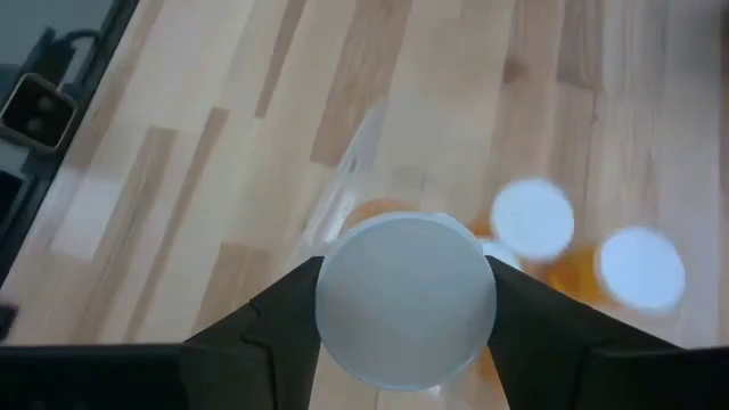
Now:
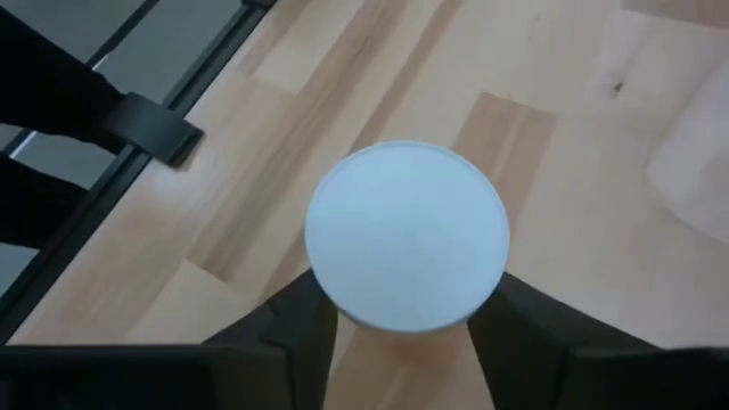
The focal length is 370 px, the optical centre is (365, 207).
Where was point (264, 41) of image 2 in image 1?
[53, 217]
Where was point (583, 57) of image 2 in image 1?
[286, 206]
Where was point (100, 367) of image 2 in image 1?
on the gripper
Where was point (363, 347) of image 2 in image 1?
out of view
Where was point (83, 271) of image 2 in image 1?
out of view
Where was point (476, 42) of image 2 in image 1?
[217, 202]
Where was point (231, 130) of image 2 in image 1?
[41, 304]
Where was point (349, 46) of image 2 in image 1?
[124, 214]
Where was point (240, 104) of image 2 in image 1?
[44, 279]
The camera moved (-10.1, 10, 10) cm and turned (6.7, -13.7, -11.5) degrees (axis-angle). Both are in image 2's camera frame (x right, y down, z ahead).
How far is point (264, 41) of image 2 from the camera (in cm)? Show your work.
Match in image 1: (53, 217)
Lens distortion: small
Corrected for the turn = (53, 217) rotated by (-6.7, 13.7, 11.5) degrees = (180, 210)
Parallax in y = 210 − 41 = 169 px
Pixels from centre = 210 − 207 = 3 px
Depth = (focal length × move down − pixels from centre × move ahead) / parallax = (370 × 10 − 3 × 10) / 169 = (3700 − 30) / 169 = 3670 / 169 = 21.7 cm
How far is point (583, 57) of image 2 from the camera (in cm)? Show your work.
Match in image 1: (286, 206)
Lens distortion: small
Corrected for the turn = (286, 206) rotated by (-6.7, 13.7, 11.5) degrees = (372, 242)
Parallax in x = 372 − 583 = -211 px
Pixels from centre = 372 − 365 = 7 px
Depth = (focal length × move right − pixels from centre × move ahead) / parallax = (370 × (-10.1) − 7 × 10) / (-211) = (-3737 − 70) / (-211) = -3807 / (-211) = 18.0 cm
